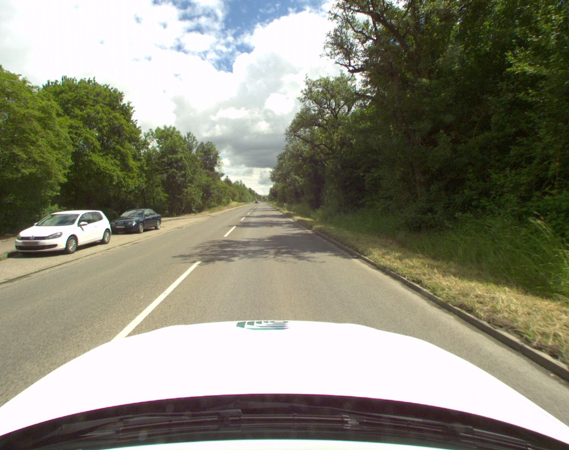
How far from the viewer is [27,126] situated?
57.2ft

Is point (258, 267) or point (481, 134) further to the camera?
point (481, 134)

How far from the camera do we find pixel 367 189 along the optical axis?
1931 cm

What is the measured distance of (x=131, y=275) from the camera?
692 centimetres

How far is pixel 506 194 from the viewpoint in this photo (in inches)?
338

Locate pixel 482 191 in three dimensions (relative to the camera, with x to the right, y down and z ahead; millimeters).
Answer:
(5840, -1018, 10057)

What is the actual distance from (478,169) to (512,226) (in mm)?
3537

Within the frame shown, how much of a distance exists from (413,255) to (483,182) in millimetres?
3547

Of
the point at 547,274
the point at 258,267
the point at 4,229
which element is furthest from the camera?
the point at 4,229

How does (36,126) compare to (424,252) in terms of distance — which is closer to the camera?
(424,252)

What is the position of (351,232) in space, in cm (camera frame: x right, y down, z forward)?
(276, 26, 1412)

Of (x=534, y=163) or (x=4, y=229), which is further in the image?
(x=4, y=229)

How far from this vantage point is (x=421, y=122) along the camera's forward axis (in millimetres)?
10417

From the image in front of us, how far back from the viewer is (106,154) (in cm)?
3025

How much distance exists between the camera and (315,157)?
1126 inches

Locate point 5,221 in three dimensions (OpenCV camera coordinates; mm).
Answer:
(-20671, -234, 22012)

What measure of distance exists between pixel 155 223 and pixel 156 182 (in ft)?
91.7

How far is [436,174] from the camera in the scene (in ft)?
38.2

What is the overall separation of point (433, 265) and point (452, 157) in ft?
17.2

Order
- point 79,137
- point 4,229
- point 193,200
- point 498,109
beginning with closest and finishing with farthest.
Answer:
point 498,109
point 4,229
point 79,137
point 193,200

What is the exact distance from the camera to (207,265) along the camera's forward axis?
775cm

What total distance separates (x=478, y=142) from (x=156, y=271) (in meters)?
9.67

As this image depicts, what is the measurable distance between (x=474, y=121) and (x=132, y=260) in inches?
478
